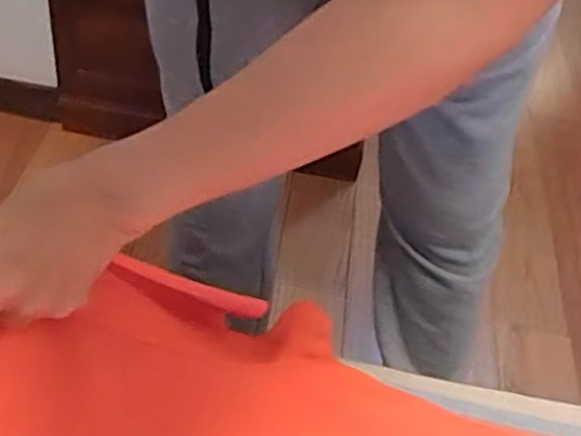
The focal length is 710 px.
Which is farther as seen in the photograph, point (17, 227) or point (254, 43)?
point (254, 43)

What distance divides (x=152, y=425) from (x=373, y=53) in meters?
0.26

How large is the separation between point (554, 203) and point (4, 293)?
1.29 meters

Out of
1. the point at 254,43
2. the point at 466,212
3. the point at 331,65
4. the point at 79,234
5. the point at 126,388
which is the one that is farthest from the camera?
the point at 466,212

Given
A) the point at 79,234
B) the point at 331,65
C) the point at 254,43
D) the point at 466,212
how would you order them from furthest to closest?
the point at 466,212 > the point at 254,43 > the point at 79,234 > the point at 331,65

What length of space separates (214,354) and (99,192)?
0.490ft

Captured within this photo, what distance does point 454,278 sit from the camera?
80.1 centimetres

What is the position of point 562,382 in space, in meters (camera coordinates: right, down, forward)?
(0.430, 0.260, 1.165)

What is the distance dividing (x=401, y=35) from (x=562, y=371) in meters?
0.99

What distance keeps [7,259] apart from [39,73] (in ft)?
3.23

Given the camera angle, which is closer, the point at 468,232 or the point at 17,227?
the point at 17,227

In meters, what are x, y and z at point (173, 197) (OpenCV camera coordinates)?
(-0.064, -0.012, 0.385)

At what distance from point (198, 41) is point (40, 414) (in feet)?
1.01

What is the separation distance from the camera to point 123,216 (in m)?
0.39

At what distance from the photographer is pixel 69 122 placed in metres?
1.44

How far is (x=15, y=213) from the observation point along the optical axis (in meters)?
0.39

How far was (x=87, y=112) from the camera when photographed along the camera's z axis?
1.44m

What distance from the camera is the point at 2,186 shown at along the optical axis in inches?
52.07

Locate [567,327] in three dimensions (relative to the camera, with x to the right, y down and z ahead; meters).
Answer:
(0.475, 0.188, 1.261)

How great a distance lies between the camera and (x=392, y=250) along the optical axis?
879mm

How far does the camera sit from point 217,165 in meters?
0.38

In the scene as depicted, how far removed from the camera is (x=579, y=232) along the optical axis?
1415mm

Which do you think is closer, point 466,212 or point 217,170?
point 217,170
